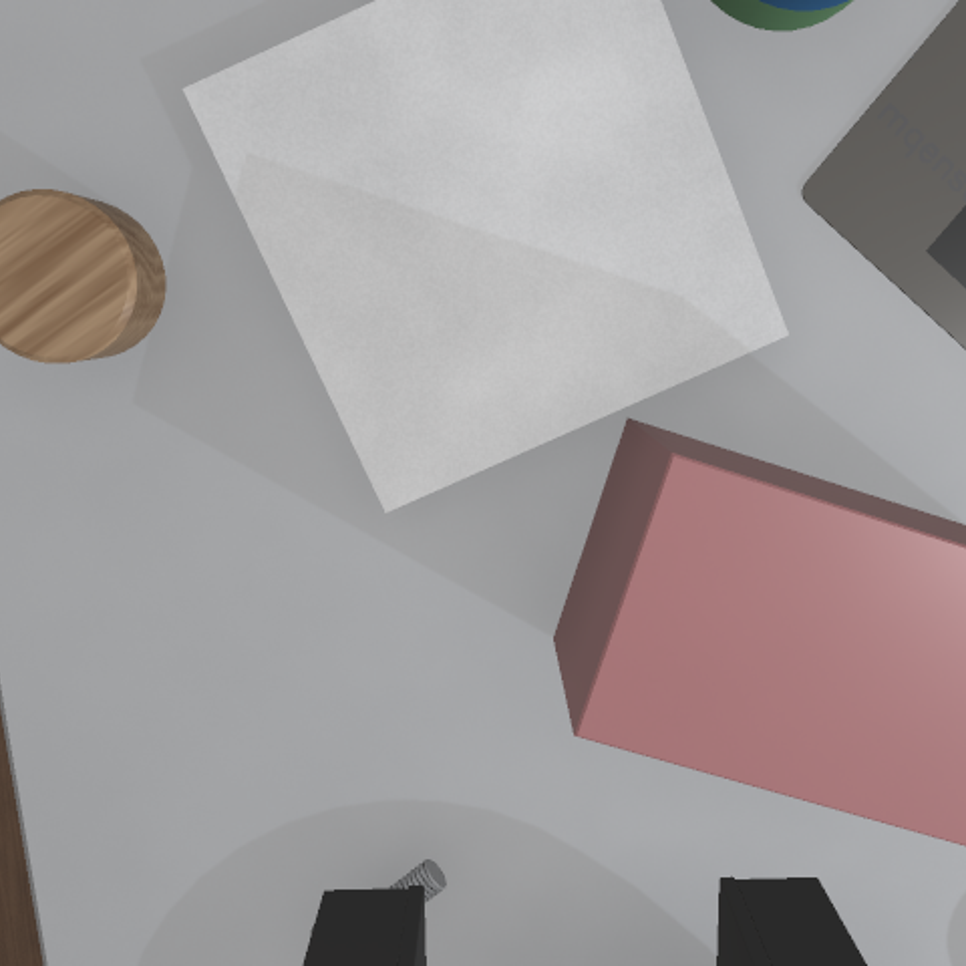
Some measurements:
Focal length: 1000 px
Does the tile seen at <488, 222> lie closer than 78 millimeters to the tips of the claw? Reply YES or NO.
NO

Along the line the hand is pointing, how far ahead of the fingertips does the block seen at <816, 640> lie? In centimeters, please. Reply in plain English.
The along-axis distance from the fingertips to the block seen at <816, 640> works out to 4.3 centimeters.

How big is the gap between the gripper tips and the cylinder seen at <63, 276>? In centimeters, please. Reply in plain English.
The Euclidean distance from the gripper fingertips to the cylinder seen at <63, 276> is 15.0 centimeters.

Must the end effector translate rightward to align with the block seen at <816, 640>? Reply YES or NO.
YES

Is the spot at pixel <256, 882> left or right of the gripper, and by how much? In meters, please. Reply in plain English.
The left/right displacement of the spot at pixel <256, 882> relative to the tool tip is 0.067 meters to the left.

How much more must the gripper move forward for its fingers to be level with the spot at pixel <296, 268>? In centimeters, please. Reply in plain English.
For the fingertips to be even with the spot at pixel <296, 268>, the arm must advance 9.0 centimeters.

